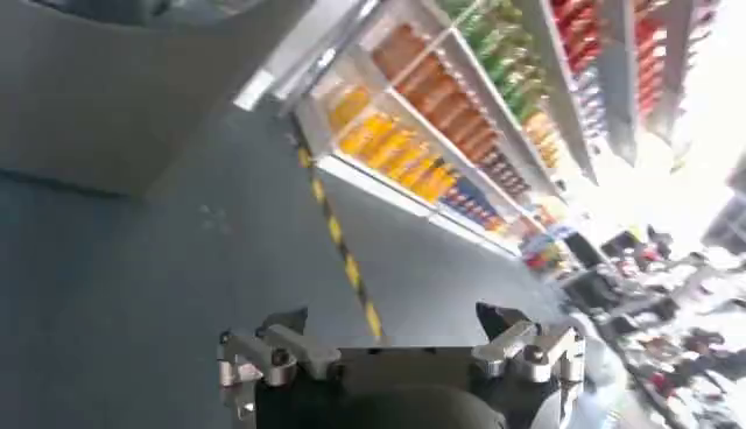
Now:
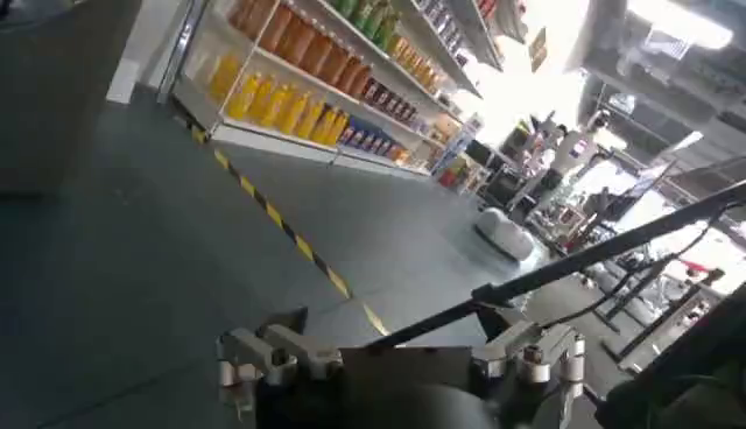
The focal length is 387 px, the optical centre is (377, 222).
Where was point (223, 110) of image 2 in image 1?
[336, 140]
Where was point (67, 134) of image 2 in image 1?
[168, 144]
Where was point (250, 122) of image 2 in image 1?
[358, 159]
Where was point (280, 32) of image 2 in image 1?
[419, 78]
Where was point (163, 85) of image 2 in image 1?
[288, 100]
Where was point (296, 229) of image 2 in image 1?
[370, 291]
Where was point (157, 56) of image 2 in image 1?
[292, 72]
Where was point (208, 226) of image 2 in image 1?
[279, 269]
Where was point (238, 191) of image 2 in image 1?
[323, 231]
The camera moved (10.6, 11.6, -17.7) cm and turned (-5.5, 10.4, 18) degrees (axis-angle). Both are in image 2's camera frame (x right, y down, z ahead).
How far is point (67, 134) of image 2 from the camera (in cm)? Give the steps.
Match in image 1: (168, 144)
Lens distortion: small
Corrected for the turn = (168, 144) rotated by (5.5, -10.4, -18) degrees = (39, 184)
Disparity in y = 184 − 134 = 50 px
Pixels from centre = 184 − 222 = -38 px
Depth = (focal length × move down − pixels from centre × move ahead) / disparity = (387 × 11.6 − (-38) × (-17.7)) / 50 = (4489.2 − 672.6) / 50 = 3816.6 / 50 = 76.3 cm
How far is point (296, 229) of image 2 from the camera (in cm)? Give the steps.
Match in image 1: (370, 291)
Lens distortion: small
Corrected for the turn = (370, 291) rotated by (5.5, -10.4, -18) degrees = (317, 264)
Disparity in y = 264 − 229 = 35 px
Pixels from centre = 264 − 222 = 42 px
Depth = (focal length × move down − pixels from centre × move ahead) / disparity = (387 × 11.6 − 42 × (-17.7)) / 35 = (4489.2 − (-743.4)) / 35 = 5232.6 / 35 = 149.5 cm
